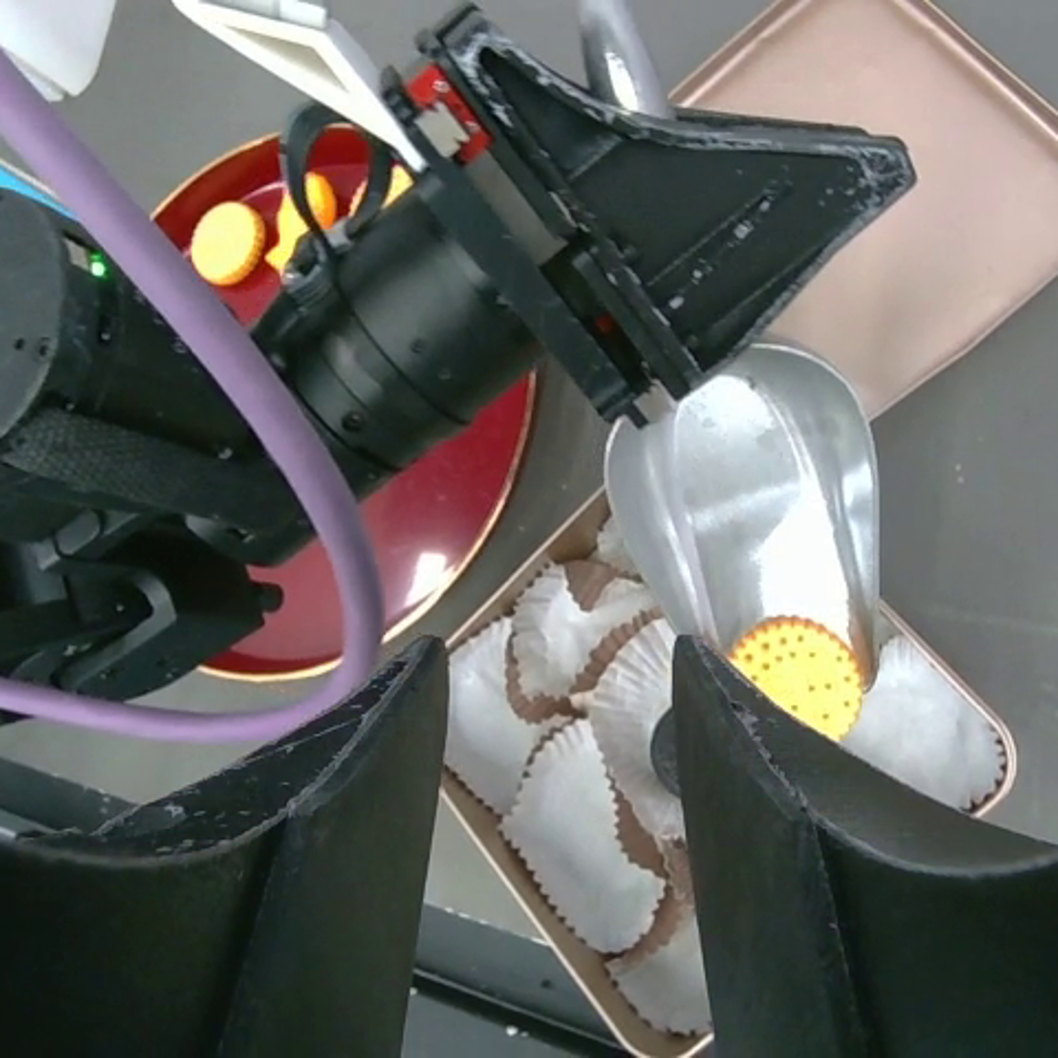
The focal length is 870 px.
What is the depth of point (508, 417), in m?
0.426
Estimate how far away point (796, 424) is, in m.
0.270
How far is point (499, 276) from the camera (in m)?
0.193
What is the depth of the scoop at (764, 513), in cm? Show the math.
True size ≈ 8.2 cm
Opposite edges: (616, 516), (876, 511)
Apparent size = √((876 - 616)² + (516 - 511)²) = 260 px
Distance = focal length × true size / apparent size = 870 × 8.2 / 260 = 27.4 cm
